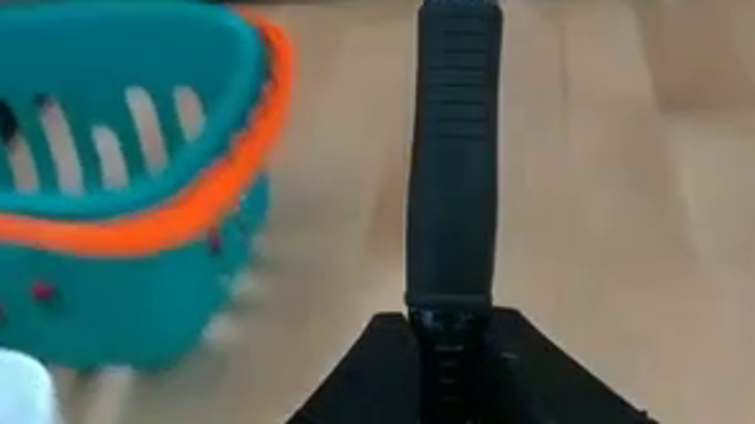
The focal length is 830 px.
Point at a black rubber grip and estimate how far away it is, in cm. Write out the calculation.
Position in the image: (460, 24)
Endpoints: (448, 306), (460, 0)
Size in the image = √((460 − 448)² + (306 − 0)²) = 306 px
Physical size ≈ 3.7 cm
Distance = focal length × physical size ÷ size in the image = 830 × 3.7 ÷ 306 = 10.0 cm
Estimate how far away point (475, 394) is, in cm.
9.2
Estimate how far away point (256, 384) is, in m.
0.318
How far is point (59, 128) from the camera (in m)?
0.451
